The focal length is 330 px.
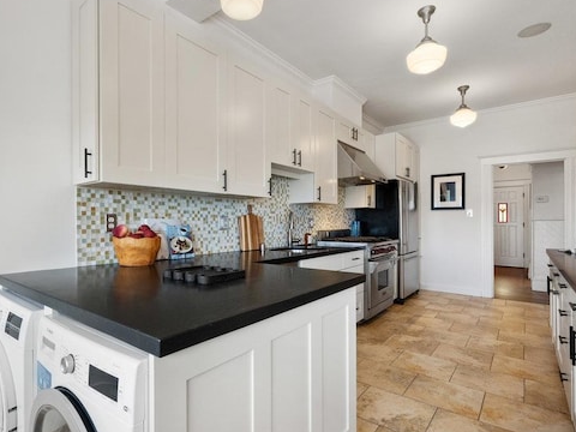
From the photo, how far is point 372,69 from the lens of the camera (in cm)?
360

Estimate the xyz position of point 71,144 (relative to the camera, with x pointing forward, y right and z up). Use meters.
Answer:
(1.70, -1.18, 0.39)

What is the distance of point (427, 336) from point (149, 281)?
2911mm

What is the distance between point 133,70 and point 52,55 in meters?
0.44

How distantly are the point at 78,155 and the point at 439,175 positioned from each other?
5.11 metres

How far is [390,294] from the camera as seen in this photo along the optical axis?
410 centimetres

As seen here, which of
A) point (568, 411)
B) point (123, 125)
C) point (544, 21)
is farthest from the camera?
point (544, 21)

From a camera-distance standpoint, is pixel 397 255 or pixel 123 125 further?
pixel 397 255

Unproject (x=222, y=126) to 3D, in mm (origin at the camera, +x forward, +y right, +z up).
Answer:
(2181, -446, 599)

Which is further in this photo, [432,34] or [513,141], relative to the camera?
[513,141]

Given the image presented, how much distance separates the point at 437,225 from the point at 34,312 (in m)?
5.40

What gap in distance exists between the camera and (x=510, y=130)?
494 centimetres

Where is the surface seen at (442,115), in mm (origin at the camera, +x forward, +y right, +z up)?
(5276, 2340, 1536)

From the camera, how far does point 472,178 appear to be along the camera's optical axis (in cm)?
515

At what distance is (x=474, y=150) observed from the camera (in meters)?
5.14

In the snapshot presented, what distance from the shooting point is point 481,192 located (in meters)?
5.08

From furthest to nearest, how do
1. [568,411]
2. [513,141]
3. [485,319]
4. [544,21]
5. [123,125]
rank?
1. [513,141]
2. [485,319]
3. [544,21]
4. [568,411]
5. [123,125]

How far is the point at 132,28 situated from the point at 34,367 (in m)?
1.61

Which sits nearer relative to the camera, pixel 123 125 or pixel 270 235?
pixel 123 125

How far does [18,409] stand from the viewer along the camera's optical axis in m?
1.07

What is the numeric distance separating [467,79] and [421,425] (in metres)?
3.64

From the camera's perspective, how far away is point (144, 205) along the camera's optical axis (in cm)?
206

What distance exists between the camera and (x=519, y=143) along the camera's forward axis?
16.0ft
